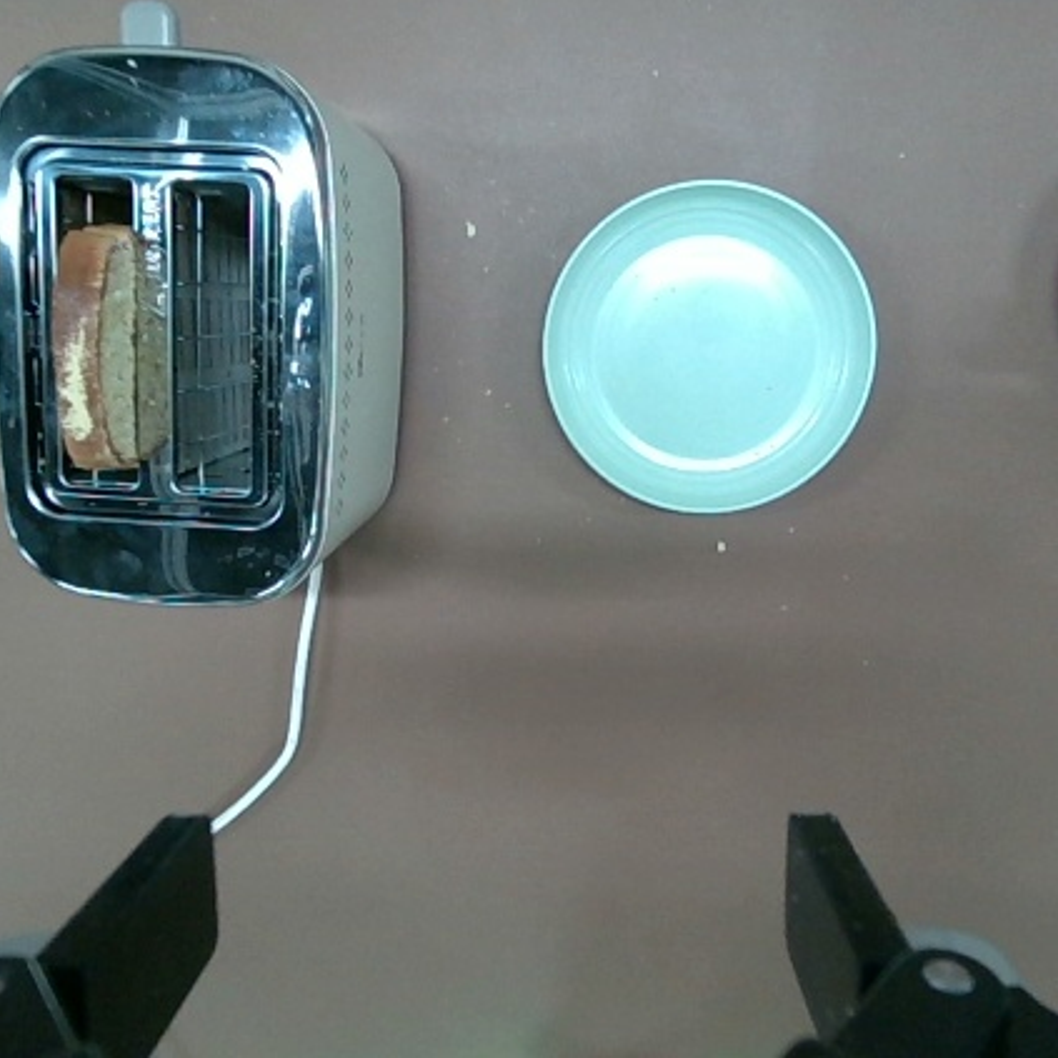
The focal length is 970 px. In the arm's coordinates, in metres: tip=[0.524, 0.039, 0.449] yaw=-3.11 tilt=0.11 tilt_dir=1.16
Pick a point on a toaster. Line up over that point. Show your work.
Toaster: pixel (261, 201)
Spot straight below the gripper: (583, 435)
Gap right in the image: about -0.132 m
Gap up in the image: about 0.129 m
Image right, in the arm's axes = (cos(yaw), sin(yaw)) = (cos(-3.11), sin(-3.11)) = (-1.000, -0.032)
Image up, in the arm's axes = (-sin(yaw), cos(yaw)) = (0.032, -1.000)
Move = gap right * image right + gap up * image up = -0.132 * (-1.000, -0.032) + 0.129 * (0.032, -1.000) = (0.136, -0.125) m
Goal = tip + move = (0.524, 0.039) + (0.136, -0.125) = (0.660, -0.086) m
Distance to move = sqrt(0.136^2 + (-0.125)^2) = 0.185 m
Already lined up (within 0.02 m)? 0.185 >= 0.02, so no
